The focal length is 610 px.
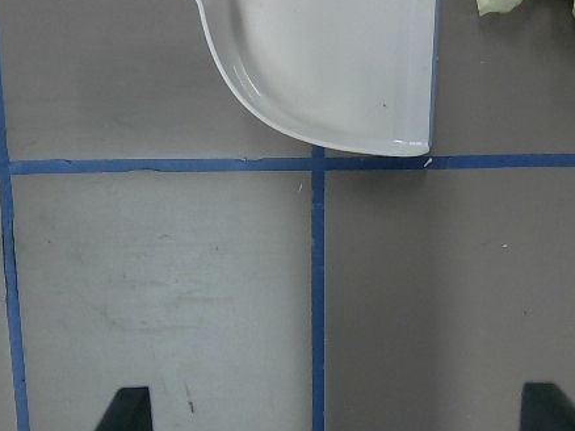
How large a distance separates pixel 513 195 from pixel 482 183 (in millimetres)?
26

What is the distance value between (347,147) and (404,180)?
0.216 ft

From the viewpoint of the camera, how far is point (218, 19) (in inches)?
17.24

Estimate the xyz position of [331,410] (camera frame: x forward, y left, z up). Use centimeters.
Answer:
(48.6, -3.5, -15.6)

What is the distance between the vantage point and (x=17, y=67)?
1.505ft

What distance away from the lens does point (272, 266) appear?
0.473 m

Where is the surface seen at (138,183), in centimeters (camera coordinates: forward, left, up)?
(46.7, 11.3, 2.4)

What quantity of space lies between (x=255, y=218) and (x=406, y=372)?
0.559 feet

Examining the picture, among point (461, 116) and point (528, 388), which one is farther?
point (461, 116)

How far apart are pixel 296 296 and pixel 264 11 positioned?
0.212 metres

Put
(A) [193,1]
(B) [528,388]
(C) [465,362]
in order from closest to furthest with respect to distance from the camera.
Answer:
(B) [528,388]
(A) [193,1]
(C) [465,362]

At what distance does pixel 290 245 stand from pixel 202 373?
12.5cm

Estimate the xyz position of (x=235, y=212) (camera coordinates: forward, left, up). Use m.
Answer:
(0.469, 0.039, 0.002)

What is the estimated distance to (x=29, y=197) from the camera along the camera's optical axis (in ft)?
1.541

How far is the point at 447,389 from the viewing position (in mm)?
482

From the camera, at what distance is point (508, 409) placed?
0.483m

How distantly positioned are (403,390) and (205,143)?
9.75 inches

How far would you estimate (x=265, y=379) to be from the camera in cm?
48.4

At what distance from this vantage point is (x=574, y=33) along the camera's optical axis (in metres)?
0.450

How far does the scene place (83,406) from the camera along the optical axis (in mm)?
489

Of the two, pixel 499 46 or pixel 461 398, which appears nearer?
pixel 499 46

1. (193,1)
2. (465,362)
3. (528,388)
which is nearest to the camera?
(528,388)

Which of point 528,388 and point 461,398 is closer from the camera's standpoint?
point 528,388
